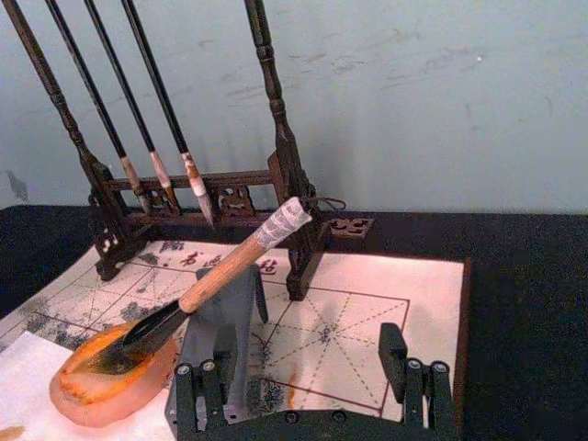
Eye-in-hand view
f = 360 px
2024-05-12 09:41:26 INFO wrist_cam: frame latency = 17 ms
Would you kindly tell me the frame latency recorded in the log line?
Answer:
The recorded frame latency is 17 ms.
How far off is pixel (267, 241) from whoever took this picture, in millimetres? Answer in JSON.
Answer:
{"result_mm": 196}
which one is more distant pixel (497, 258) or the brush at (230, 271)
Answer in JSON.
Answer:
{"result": "pixel (497, 258)"}
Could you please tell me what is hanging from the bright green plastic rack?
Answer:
The rack is dark brown; brushes hang from it.
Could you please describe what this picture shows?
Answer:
A robot gripper faces a table with brushes hanging from a dark carved wooden rack, a gridded practice sheet, and a wooden-handled tool resting in an orange-pink bowl.
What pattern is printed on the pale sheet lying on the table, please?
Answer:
Squares with dashed crossing lines
